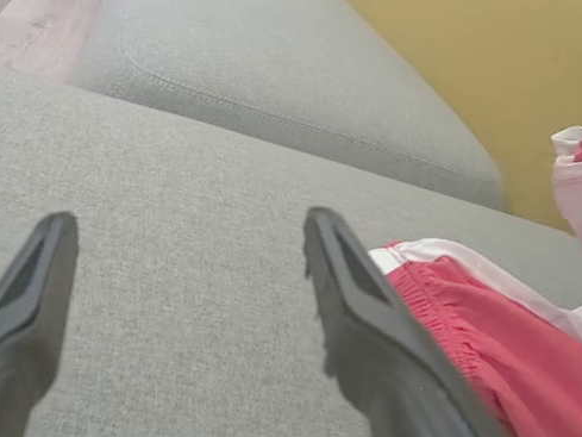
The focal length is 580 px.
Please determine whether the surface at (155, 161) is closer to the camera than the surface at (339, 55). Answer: yep
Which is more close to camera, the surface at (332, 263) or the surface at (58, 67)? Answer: the surface at (332, 263)
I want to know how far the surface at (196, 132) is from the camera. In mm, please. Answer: 458 millimeters
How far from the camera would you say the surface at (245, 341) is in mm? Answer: 278 millimeters
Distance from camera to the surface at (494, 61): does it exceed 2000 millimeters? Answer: nope
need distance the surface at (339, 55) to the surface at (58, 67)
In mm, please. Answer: 755 millimeters
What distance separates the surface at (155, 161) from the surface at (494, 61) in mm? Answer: 752 millimeters
